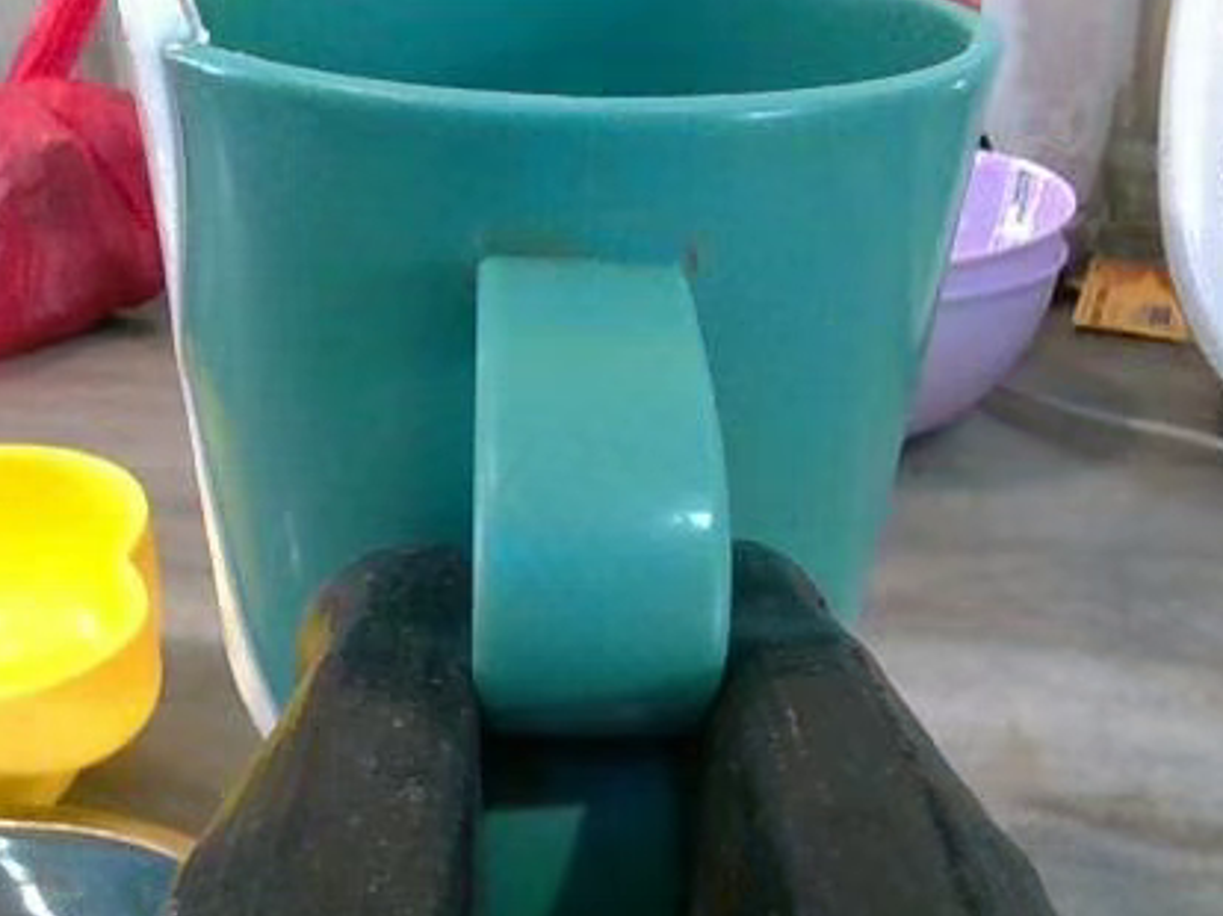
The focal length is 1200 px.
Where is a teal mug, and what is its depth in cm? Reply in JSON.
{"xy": [568, 264], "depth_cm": 9.0}
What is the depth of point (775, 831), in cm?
6.3
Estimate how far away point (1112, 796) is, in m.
0.23
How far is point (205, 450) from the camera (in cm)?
12.6
